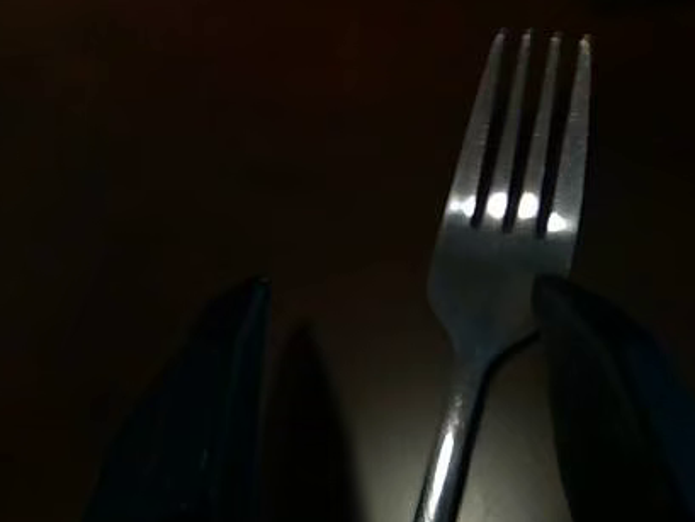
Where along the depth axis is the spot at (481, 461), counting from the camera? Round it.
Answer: 11 cm
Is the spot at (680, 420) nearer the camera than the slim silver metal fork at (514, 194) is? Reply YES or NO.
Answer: YES
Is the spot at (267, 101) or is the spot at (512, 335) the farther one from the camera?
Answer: the spot at (267, 101)
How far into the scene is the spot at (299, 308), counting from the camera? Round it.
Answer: 12 cm
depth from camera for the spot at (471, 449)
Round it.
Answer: 11 cm
